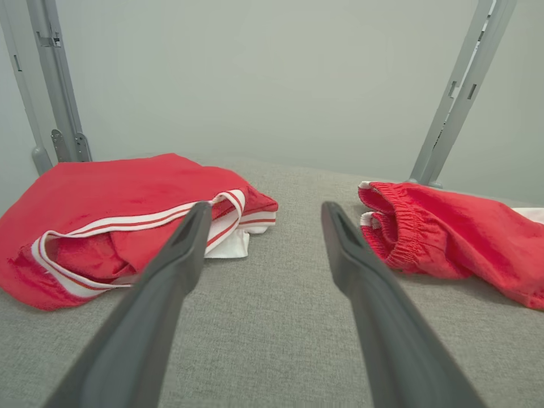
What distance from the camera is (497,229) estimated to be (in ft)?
0.873

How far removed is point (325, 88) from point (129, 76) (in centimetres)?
50.5

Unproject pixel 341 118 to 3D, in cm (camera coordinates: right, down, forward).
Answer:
(17.9, -22.0, 71.7)

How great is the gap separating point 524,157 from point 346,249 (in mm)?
923

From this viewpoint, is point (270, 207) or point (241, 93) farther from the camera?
point (241, 93)

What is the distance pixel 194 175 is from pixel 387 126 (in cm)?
58.9

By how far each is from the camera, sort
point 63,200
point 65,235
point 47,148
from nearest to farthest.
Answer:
point 65,235 < point 63,200 < point 47,148

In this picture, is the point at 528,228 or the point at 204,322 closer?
the point at 204,322

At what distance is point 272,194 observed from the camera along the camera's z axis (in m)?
0.368

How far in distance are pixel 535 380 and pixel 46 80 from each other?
40.94 inches

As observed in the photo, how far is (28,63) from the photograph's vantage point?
58.9 cm

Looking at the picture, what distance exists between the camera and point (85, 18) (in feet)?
2.031

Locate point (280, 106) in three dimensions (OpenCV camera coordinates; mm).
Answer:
(22, -251, 712)

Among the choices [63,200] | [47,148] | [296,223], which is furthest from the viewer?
[47,148]

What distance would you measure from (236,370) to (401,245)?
6.63 inches

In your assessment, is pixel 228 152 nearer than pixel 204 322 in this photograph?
No

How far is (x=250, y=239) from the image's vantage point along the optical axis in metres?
0.287

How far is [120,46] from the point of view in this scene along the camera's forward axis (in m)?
0.651

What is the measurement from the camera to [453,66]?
25.27 inches

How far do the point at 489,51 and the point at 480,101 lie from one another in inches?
4.45

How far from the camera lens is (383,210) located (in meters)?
0.306

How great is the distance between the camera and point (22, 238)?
0.208 metres

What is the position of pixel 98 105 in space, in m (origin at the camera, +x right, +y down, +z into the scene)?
(-0.483, -0.275, 0.732)
